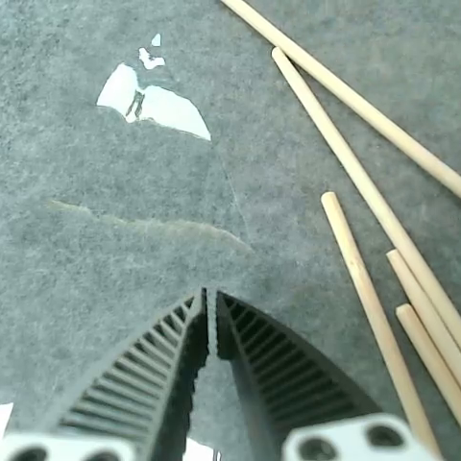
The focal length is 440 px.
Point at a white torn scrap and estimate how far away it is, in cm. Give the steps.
Location: (168, 109)
Opposite edges: (106, 81), (210, 140)
Apparent size = sqrt((210 - 106)^2 + (140 - 81)^2) = 120 px
Actual size: about 5.0 cm
Distance = focal length * actual size / apparent size = 440 * 5.0 / 120 = 18.3 cm
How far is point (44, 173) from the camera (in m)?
0.168
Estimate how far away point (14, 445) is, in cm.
7.3
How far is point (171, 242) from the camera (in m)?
0.157
